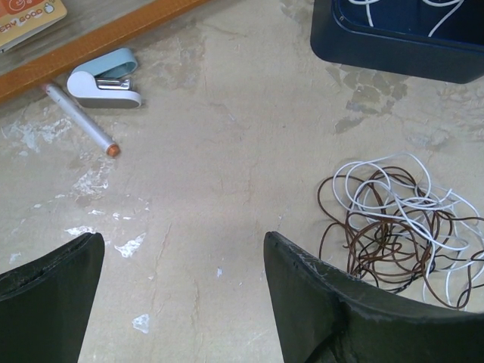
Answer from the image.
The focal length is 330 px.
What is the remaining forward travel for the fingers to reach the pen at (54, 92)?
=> 7.5in from the fingertips.
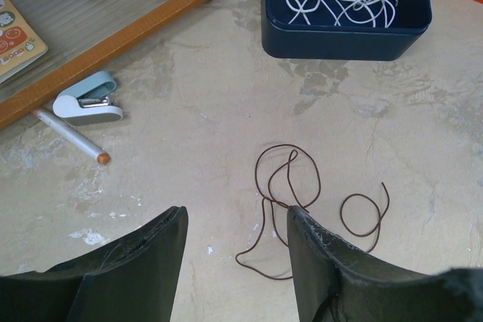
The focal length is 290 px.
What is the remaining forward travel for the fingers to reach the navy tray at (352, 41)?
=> 9.5in from the fingertips.
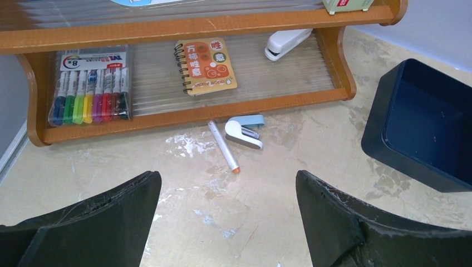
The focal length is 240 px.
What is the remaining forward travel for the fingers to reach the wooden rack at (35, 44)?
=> 5.3in from the fingertips.
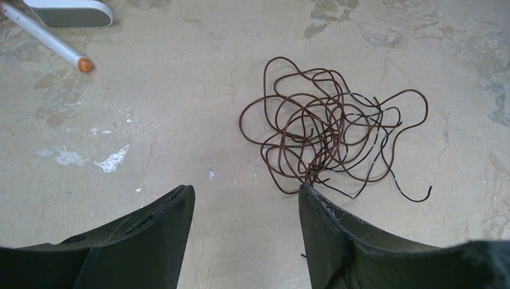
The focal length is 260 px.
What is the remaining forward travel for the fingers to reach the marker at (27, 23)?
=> 6.1in from the fingertips.
